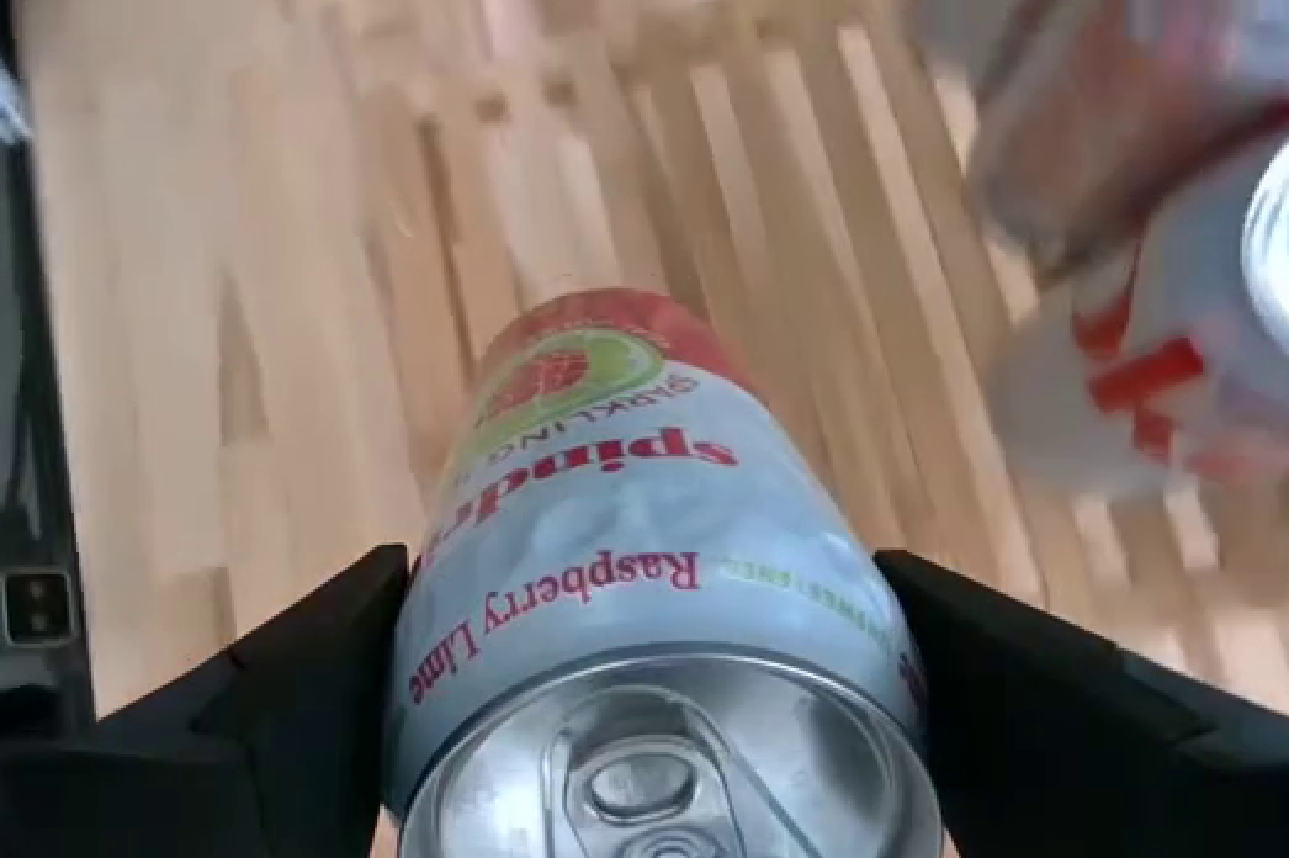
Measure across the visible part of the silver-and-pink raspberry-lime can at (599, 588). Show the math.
Physical span ≈ 5.2 cm
Edges: (410, 588), (888, 588)
Apparent span = 888 - 410 = 478 px
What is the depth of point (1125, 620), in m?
0.244
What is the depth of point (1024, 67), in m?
0.214
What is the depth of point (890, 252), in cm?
27.1
